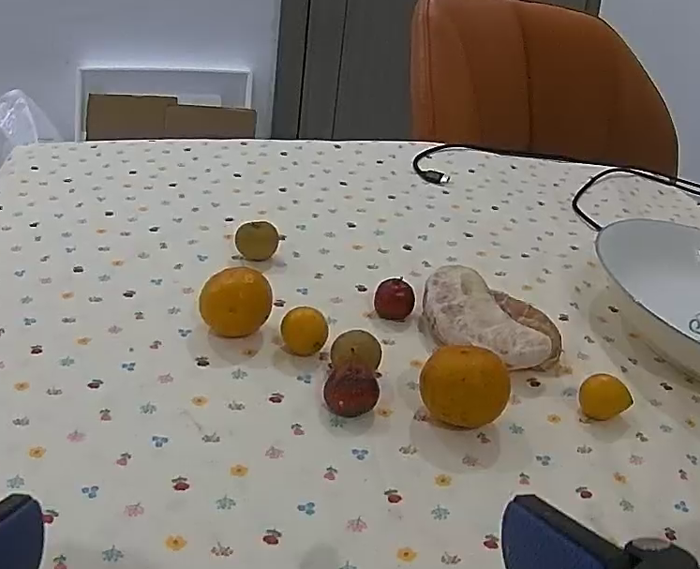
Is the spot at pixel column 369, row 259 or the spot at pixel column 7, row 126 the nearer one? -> spot at pixel column 369, row 259
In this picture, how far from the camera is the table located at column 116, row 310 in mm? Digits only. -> 383
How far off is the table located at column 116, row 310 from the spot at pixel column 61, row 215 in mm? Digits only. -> 146
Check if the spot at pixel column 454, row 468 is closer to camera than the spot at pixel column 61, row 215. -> Yes
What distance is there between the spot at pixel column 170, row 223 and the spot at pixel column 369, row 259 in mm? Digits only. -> 145
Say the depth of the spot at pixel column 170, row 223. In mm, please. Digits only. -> 491
